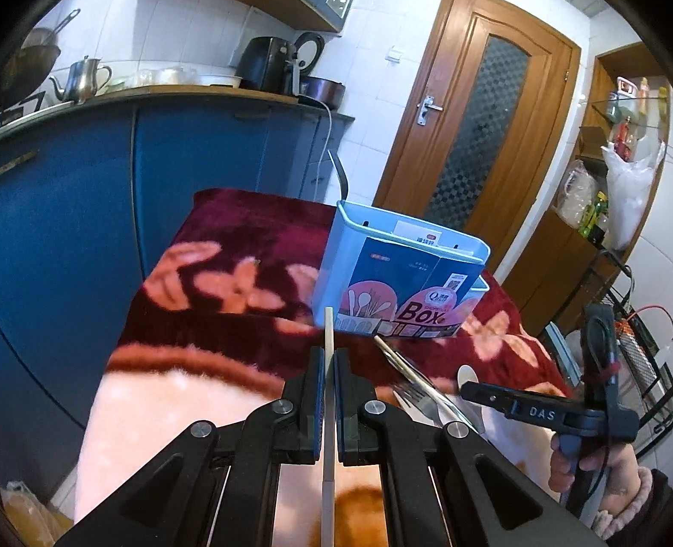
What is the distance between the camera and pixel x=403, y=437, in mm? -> 61
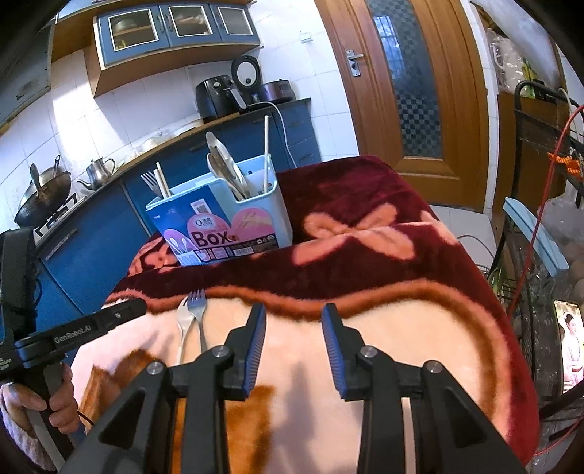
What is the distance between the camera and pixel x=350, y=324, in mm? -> 174
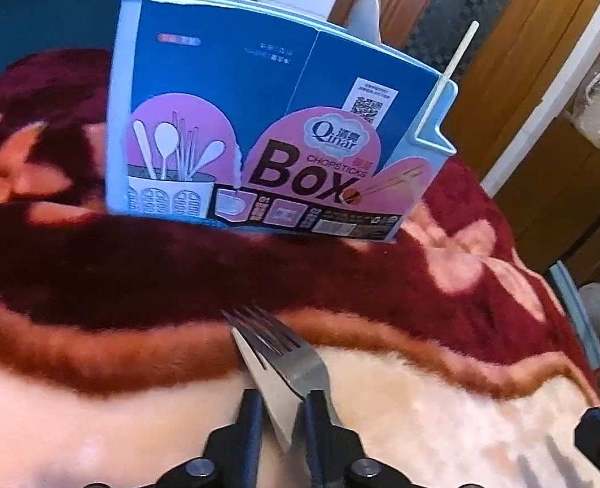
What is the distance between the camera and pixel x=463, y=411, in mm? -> 148
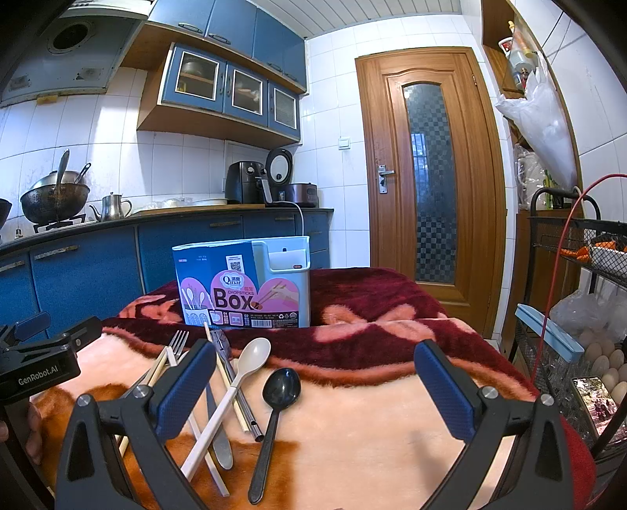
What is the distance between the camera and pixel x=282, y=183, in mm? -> 1622
